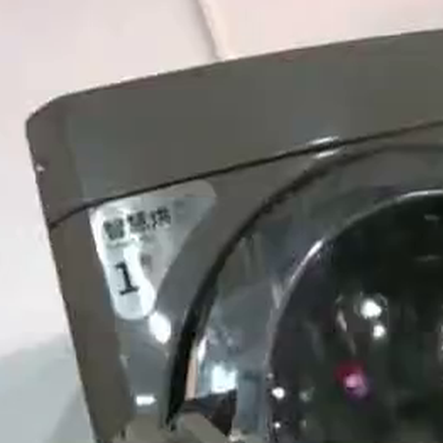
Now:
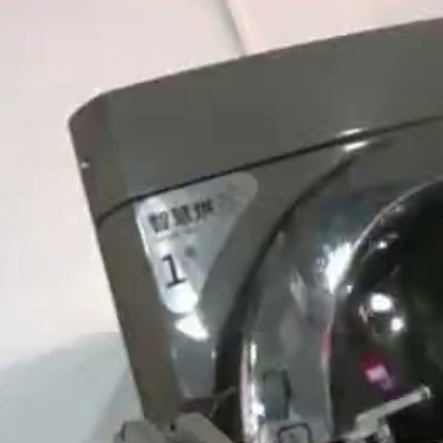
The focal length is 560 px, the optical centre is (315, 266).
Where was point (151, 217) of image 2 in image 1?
[106, 223]
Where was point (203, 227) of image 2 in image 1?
[159, 235]
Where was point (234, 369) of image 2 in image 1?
[183, 379]
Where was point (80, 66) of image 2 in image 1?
[48, 65]
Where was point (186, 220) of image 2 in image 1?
[142, 228]
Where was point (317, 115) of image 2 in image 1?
[279, 126]
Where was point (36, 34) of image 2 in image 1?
[3, 31]
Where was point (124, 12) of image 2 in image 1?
[95, 12]
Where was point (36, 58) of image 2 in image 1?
[3, 55]
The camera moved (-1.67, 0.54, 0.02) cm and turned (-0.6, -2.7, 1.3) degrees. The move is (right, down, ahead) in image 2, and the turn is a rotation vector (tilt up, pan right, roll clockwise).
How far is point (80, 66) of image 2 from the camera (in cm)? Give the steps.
In image 1: (48, 65)
Lens distortion: small
Without the rotation = (48, 65) rotated by (0.6, 2.7, -1.3) degrees = (74, 68)
Shift in x = 74 − 80 = -6 px, too small to triangulate
Depth ≈ 145.9 cm
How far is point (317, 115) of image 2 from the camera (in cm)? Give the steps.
In image 1: (279, 126)
Lens distortion: small
Without the rotation = (279, 126) rotated by (0.6, 2.7, -1.3) degrees = (302, 121)
Shift in x = 302 − 317 = -15 px
Pixels from centre = 302 − 315 = -13 px
Depth = (focal length × move right − pixels from centre × move ahead) / shift = (560 × (-1.67) − (-13) × 0.02) / (-15) = (-935.2 − (-0.26)) / (-15) = -934.94 / (-15) = 62.3 cm
